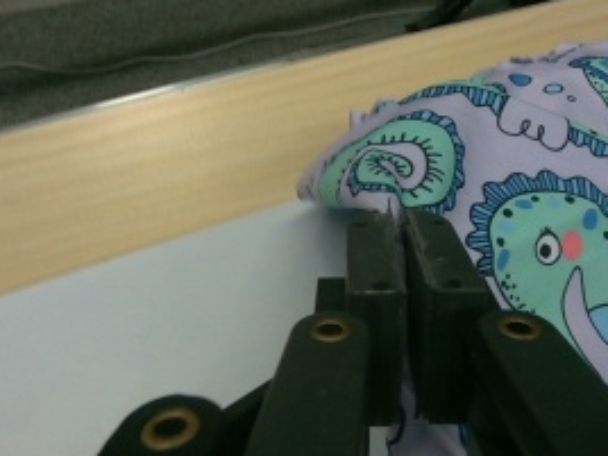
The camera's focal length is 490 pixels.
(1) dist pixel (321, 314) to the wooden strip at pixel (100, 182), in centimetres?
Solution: Close to 19.2 cm.
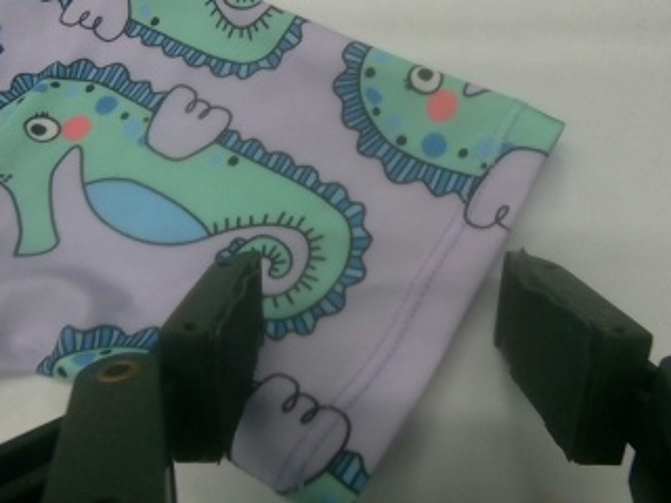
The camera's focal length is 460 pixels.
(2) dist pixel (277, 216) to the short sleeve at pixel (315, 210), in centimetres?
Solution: Close to 1.0 cm.
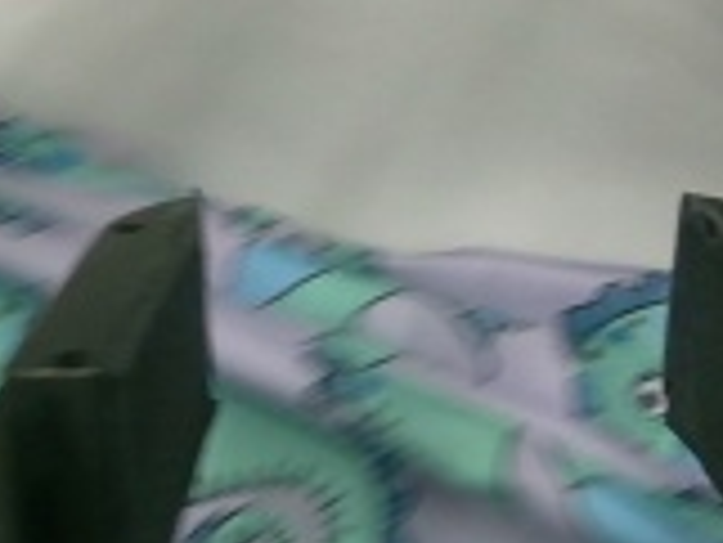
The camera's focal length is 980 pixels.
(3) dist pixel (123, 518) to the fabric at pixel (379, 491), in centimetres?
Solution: Close to 12.0 cm.
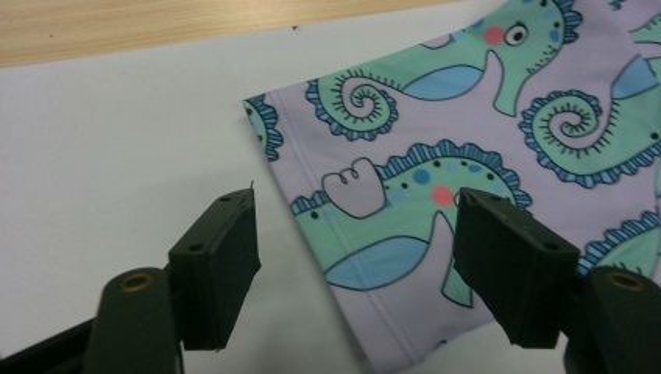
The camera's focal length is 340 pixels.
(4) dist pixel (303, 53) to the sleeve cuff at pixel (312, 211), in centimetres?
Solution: Close to 7.6 cm.
